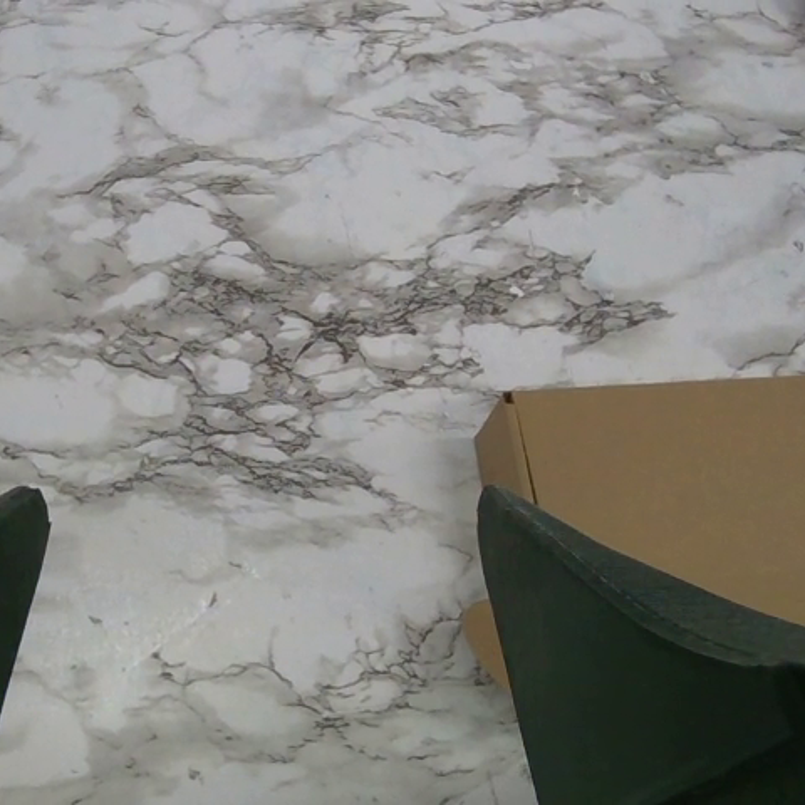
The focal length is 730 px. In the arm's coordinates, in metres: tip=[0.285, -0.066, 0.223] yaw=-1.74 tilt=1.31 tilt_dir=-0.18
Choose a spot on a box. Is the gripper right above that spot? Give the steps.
Box: at (730, 478)
Spot straight below the gripper: (258, 639)
Offset right in the image ≈ 0.210 m
Offset up in the image ≈ 0.060 m
Image right, in the arm's axes = (cos(yaw), sin(yaw)) = (cos(-1.74), sin(-1.74)) = (-0.168, -0.986)
Image up, in the arm's axes = (-sin(yaw), cos(yaw)) = (0.986, -0.168)
Move = offset right × image right + offset up × image up = 0.210 × (-0.168, -0.986) + 0.060 × (0.986, -0.168) = (0.024, -0.217) m
New position = tip + move = (0.285, -0.066) + (0.024, -0.217) = (0.309, -0.283) m
Distance to move = √(0.024² + (-0.217)²) = 0.218 m
Lined up (within 0.02 m)? 0.218 ≥ 0.02, so no
